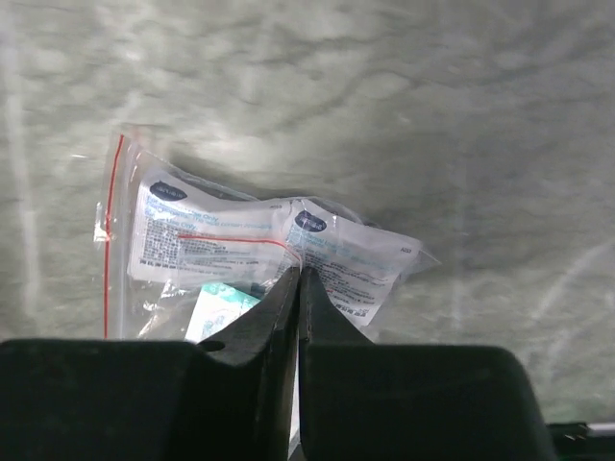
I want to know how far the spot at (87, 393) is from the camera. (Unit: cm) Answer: 3.1
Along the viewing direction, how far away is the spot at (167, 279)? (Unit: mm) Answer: 157
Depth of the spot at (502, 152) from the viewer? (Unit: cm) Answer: 13.1
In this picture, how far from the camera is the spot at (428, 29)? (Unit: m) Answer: 0.112
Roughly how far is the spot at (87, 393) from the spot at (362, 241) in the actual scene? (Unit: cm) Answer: 12.1
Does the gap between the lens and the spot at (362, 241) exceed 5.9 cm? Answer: yes
